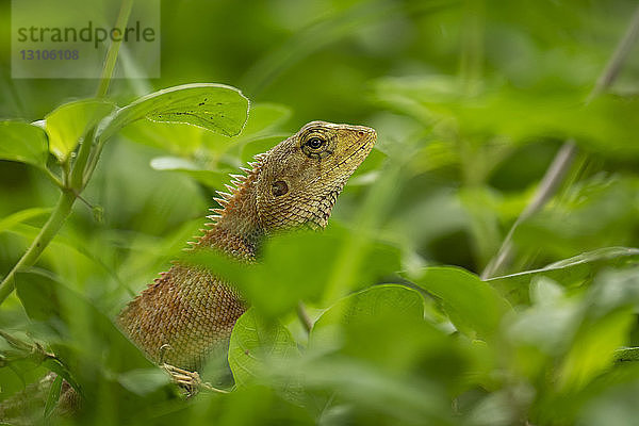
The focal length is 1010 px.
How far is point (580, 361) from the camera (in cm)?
24.6
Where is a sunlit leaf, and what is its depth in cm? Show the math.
Position in the image: (185, 109)
Endpoints: (100, 124), (247, 104)
Apparent size = sqrt((247 - 100)^2 + (124 - 104)^2) = 148 px
Actual size: about 4.1 cm
Distance = focal length * actual size / apparent size = 1010 * 4.1 / 148 = 28.0 cm
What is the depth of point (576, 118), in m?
0.363
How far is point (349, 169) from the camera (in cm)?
39.9
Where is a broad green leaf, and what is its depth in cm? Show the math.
Position in the image: (296, 267)
Endpoints: (183, 259), (398, 257)
Apparent size = sqrt((398 - 183)^2 + (259 - 257)^2) = 215 px
Actual size: about 5.3 cm
Distance = focal length * actual size / apparent size = 1010 * 5.3 / 215 = 24.9 cm
